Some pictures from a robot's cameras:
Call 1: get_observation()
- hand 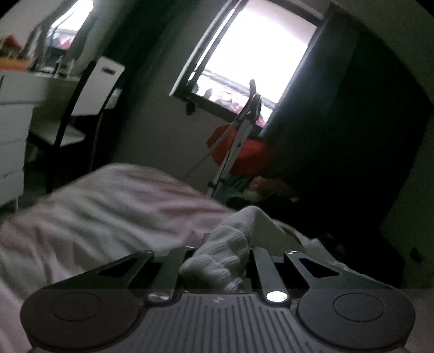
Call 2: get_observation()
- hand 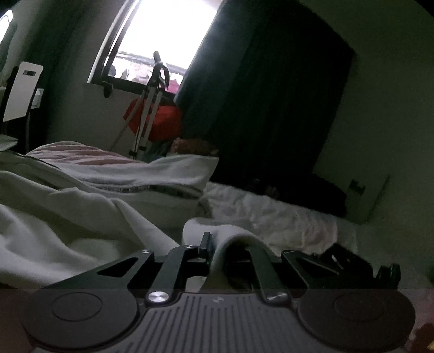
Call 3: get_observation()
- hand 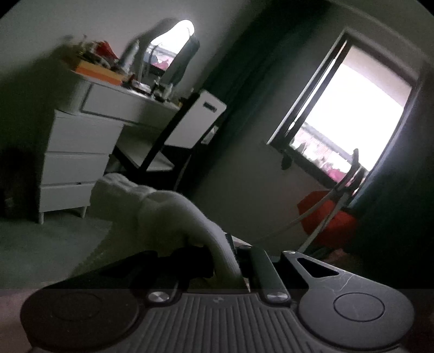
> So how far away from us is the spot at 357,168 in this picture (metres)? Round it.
0.80 metres.
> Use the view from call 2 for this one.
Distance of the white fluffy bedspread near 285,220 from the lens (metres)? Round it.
0.75 metres.
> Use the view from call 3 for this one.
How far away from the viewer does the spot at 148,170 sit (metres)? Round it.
1.11 metres.
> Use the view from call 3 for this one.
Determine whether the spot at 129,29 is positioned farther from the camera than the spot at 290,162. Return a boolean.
False
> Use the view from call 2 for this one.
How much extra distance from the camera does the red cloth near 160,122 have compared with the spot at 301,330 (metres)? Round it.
1.16 metres.
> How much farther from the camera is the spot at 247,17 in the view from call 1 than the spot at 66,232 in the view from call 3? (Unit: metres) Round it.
0.50 metres.
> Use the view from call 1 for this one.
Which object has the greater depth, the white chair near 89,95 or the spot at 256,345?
The white chair near 89,95.
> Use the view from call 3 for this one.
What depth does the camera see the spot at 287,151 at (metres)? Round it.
1.49 metres.
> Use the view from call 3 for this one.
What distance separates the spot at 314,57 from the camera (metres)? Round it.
1.31 metres.
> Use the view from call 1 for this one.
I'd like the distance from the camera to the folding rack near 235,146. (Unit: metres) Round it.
1.03 metres.
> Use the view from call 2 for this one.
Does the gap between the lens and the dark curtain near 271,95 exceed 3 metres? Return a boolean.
False
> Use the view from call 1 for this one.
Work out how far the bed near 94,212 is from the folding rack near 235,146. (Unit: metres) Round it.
0.83 metres.
